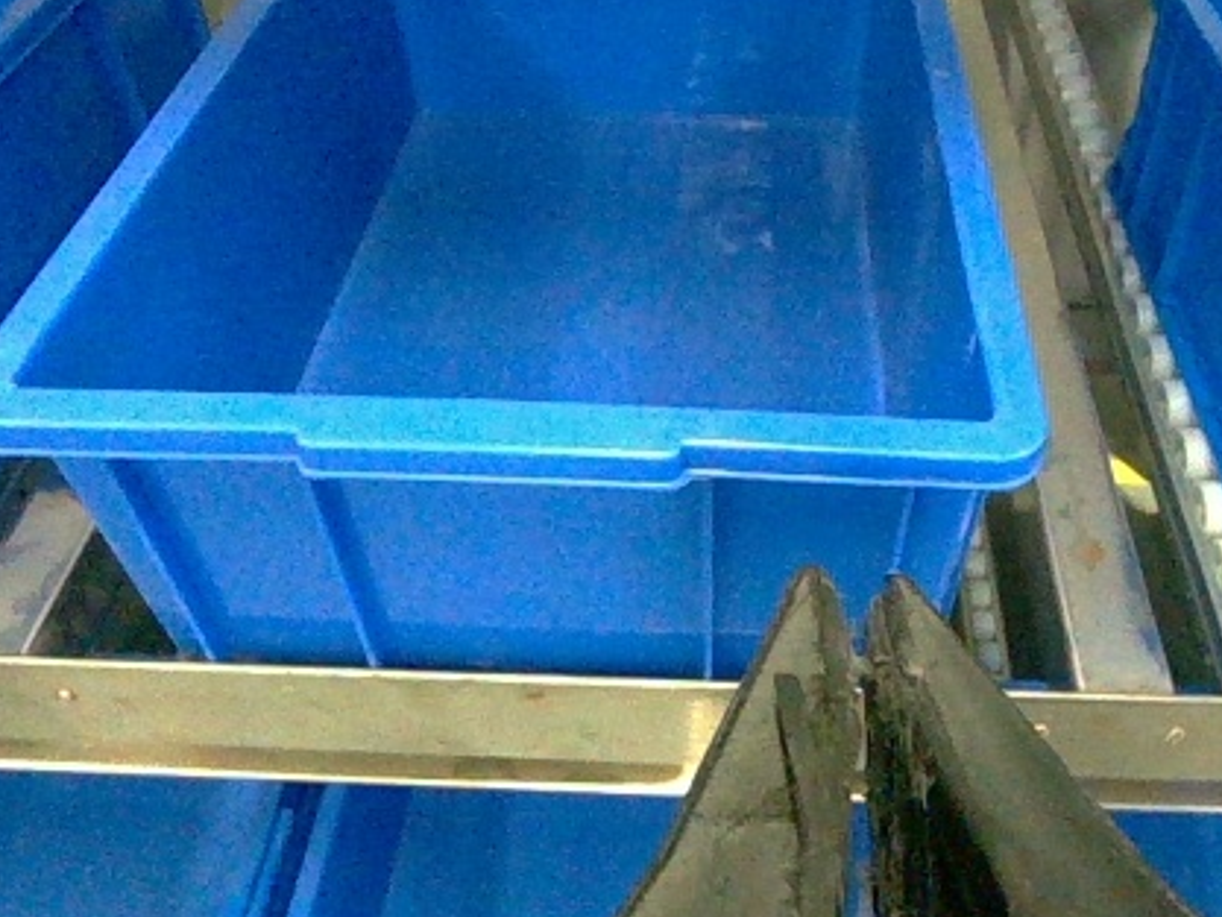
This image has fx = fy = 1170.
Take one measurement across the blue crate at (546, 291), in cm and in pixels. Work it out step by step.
Physical span ≈ 35.4 cm
Edges: (53, 263), (1011, 281)
Apparent span = √((1011 − 53)² + (281 − 263)²) = 958 px
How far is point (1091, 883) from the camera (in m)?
0.065
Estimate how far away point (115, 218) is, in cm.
44.6
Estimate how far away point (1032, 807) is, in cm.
7.1
